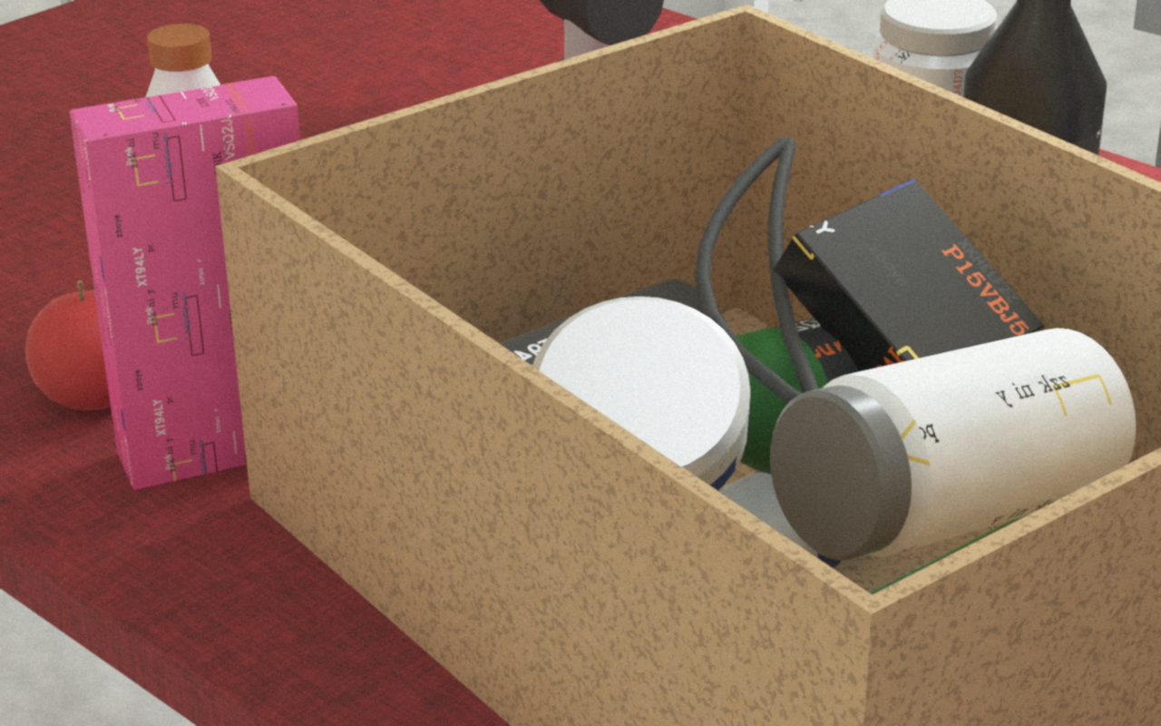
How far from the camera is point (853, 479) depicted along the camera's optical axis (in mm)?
763

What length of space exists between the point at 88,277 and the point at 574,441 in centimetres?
52.4

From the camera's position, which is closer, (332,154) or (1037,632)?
(1037,632)

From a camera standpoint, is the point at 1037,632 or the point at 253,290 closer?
the point at 1037,632

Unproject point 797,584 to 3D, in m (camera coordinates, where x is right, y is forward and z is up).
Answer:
(0.068, 0.681, -0.069)

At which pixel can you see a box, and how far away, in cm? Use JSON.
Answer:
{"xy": [901, 282], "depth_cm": 89.7}

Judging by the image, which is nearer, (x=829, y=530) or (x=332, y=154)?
(x=829, y=530)

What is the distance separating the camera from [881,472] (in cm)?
75.2

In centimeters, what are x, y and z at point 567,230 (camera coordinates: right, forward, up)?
(-0.6, 106.2, 6.5)

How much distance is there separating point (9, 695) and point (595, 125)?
3.627 ft

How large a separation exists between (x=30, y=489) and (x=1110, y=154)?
0.681 meters

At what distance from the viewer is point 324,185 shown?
961 mm

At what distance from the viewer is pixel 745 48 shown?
1.087 m

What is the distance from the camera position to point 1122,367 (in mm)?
948

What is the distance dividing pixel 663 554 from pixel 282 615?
257mm

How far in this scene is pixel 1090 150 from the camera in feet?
3.512

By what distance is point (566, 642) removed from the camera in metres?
0.814

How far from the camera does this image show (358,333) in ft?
2.857
